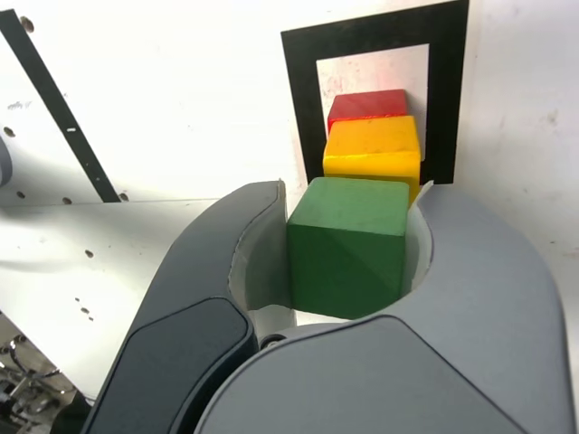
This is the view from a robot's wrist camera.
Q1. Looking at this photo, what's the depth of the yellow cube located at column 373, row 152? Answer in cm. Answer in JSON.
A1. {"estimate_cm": 14.8}

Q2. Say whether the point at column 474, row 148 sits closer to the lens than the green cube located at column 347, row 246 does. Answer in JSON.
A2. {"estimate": false}

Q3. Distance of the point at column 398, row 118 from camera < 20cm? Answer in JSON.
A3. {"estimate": true}

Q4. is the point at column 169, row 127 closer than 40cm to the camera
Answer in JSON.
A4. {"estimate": true}

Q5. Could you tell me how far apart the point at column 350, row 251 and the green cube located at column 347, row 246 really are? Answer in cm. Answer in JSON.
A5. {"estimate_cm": 0.2}

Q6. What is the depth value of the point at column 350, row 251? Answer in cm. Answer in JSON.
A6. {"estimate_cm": 11.0}

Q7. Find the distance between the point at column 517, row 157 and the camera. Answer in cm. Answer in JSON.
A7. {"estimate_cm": 21.2}

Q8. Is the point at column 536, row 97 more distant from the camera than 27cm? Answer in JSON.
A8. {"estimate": false}

